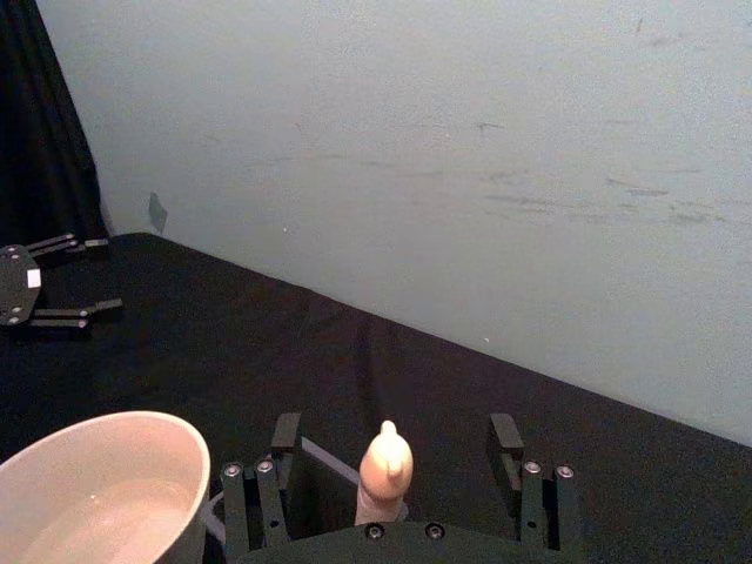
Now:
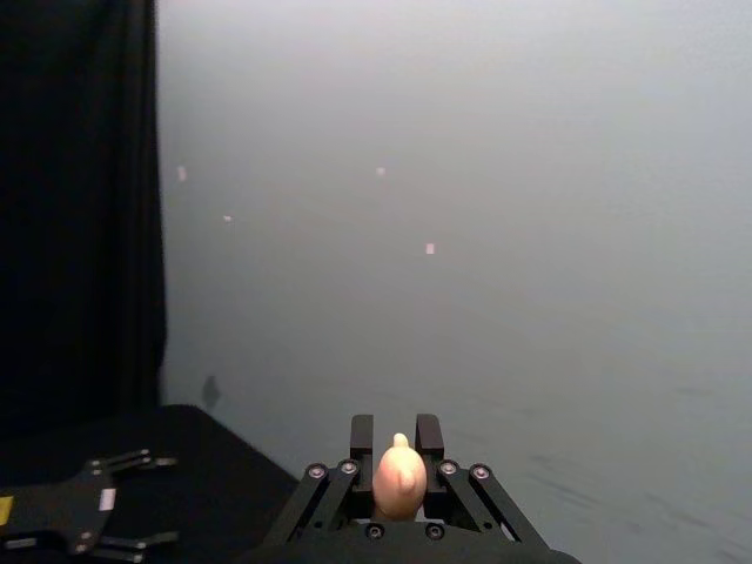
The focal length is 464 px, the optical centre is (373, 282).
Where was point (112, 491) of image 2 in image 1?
[36, 271]
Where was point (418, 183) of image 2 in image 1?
out of view
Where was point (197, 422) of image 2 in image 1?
[150, 244]
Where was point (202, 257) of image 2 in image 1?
[103, 56]
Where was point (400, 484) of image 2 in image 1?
moved
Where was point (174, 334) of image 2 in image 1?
[101, 161]
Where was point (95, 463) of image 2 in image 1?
[12, 249]
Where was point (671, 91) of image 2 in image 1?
out of view
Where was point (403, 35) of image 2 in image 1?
out of view
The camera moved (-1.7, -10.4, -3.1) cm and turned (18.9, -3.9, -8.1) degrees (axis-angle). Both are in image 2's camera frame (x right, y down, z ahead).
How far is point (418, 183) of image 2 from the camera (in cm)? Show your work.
Same point in image 1: out of view, so can't triangulate
Depth by eye ≈ 50.5 cm
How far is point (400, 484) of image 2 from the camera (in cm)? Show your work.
Same point in image 1: it moved, so can't triangulate
Depth by eye ≈ 13.0 cm
